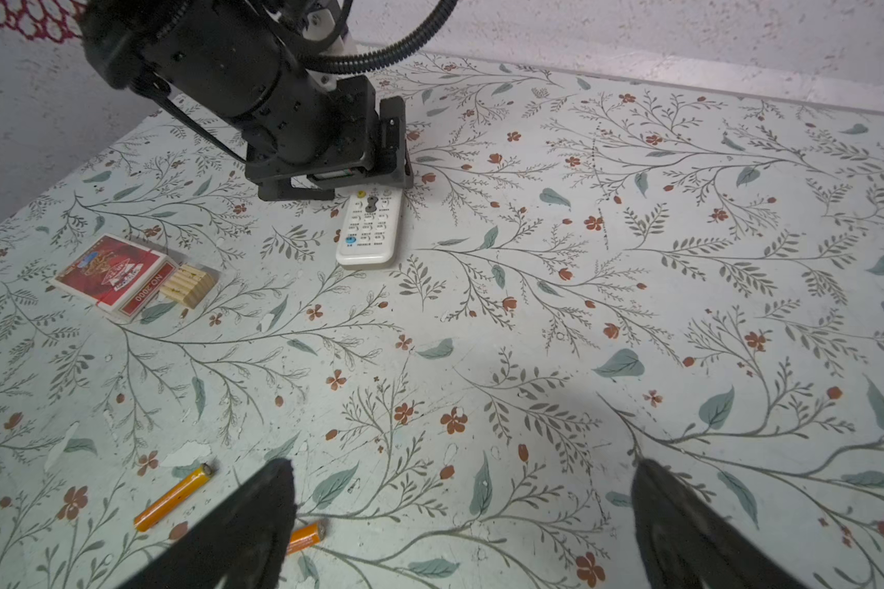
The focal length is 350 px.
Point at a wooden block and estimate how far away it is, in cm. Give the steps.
Position in the image: (189, 286)
Edges: (175, 271), (205, 296)
Apparent size = √((205 - 175)² + (296 - 271)²) = 39 px
Physical size ≈ 3.5 cm
Distance from the camera = focal length · physical size / apparent size = 350 · 3.5 / 39 = 31.4 cm
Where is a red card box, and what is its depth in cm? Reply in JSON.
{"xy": [113, 269], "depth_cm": 31.1}
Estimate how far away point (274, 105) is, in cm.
21.6
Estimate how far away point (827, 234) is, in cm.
28.7
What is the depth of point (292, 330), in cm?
28.3
